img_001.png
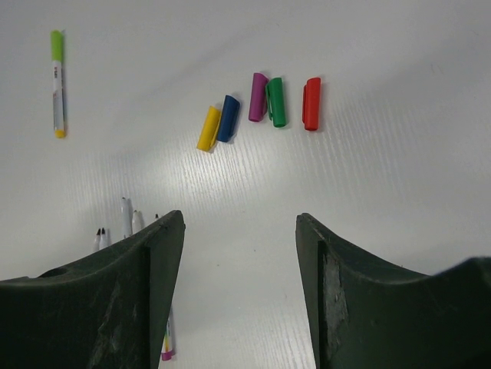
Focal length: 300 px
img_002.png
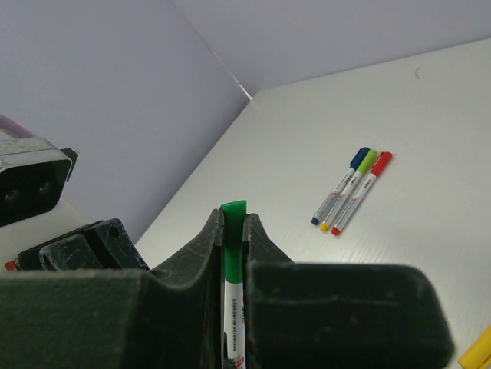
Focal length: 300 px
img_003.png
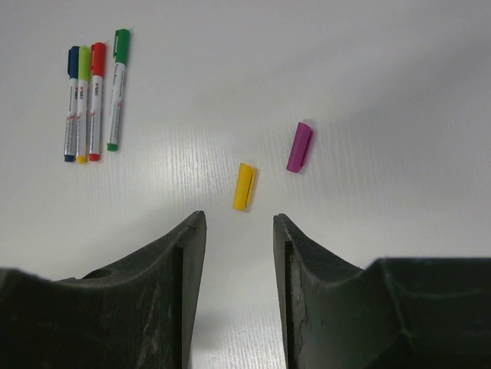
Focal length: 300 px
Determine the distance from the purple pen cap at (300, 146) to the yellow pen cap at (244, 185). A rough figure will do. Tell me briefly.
Approximately 6 cm.

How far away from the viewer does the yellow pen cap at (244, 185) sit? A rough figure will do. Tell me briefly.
Roughly 27 cm.

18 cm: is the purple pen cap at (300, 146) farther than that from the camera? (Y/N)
Y

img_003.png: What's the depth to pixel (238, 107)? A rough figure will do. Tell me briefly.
Roughly 29 cm from the viewpoint.

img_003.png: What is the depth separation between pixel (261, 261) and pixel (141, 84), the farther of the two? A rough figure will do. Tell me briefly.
Roughly 7 cm.

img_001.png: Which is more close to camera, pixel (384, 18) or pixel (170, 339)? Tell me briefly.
The nearer one is pixel (384, 18).

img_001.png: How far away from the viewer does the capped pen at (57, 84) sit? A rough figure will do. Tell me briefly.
The camera is 37 cm from the capped pen at (57, 84).

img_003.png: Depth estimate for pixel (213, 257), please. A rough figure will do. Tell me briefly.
28 cm from the camera.

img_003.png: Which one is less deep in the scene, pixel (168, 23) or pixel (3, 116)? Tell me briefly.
Should be pixel (168, 23).

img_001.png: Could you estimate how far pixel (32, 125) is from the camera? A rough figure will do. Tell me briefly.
The depth is 39 cm.

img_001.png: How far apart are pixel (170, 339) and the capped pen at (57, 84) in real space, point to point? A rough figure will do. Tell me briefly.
I'd say 33 cm.

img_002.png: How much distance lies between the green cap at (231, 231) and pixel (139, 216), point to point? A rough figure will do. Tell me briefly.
Roughly 70 cm.

